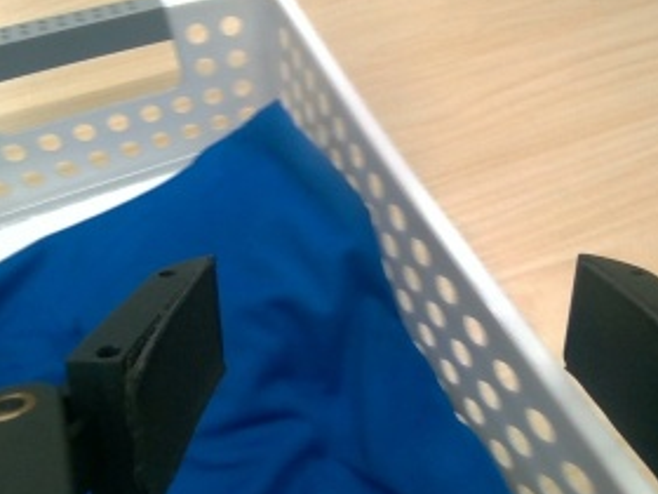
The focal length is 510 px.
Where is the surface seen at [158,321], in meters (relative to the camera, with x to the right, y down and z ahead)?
(-0.025, 0.011, 0.075)

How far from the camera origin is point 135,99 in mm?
217

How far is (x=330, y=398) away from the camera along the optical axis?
0.535 feet

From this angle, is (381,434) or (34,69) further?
(34,69)

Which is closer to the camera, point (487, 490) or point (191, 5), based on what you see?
point (487, 490)

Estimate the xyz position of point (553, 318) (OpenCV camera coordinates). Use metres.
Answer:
(0.093, 0.030, 0.207)

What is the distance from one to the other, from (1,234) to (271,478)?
161 millimetres

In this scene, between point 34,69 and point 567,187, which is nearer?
point 34,69

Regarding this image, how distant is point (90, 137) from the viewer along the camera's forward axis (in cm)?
22.0

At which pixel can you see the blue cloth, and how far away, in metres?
(306,361), 0.161 metres

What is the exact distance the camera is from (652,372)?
0.241 feet

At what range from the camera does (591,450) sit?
0.353ft

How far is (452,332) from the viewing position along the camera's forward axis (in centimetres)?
14.8

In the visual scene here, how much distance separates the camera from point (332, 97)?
17.6 cm

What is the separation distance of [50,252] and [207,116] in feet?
0.290

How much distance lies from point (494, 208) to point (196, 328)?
0.599 feet

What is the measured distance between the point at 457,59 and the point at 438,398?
21.2 cm

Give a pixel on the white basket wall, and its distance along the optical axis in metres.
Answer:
(424, 290), 0.156 metres

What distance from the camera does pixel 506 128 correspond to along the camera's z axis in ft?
0.874
